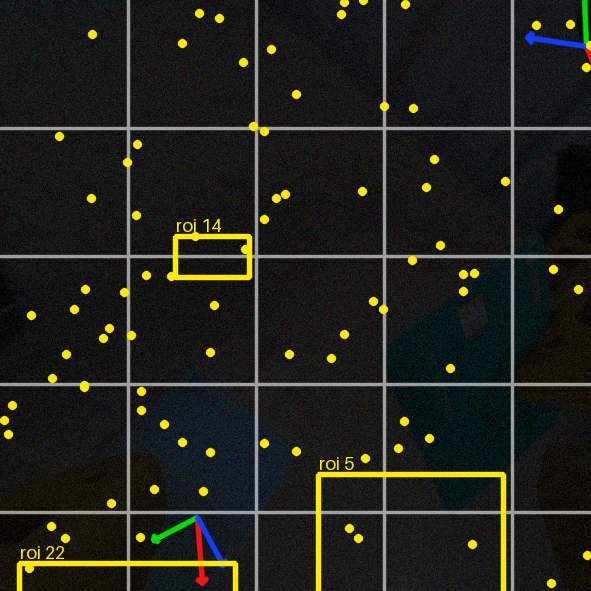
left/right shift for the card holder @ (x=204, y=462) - Left by 9 cm
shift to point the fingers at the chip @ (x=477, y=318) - Right by 3 cm and up by 1 cm
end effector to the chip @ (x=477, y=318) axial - 4 cm
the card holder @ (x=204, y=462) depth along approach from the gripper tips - 15 cm
